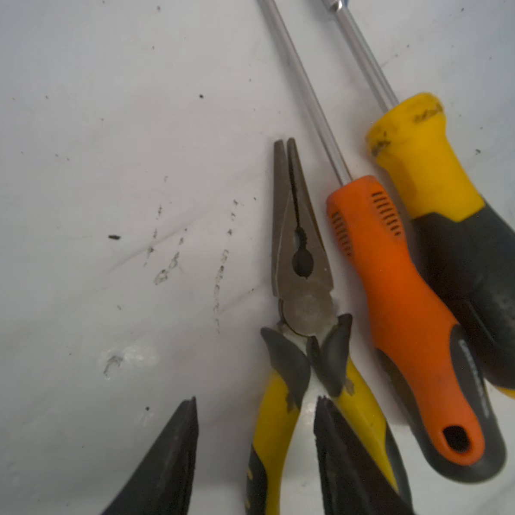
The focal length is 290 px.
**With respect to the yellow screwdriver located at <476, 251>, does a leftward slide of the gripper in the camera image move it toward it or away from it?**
away from it

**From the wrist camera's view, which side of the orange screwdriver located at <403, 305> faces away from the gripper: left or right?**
right

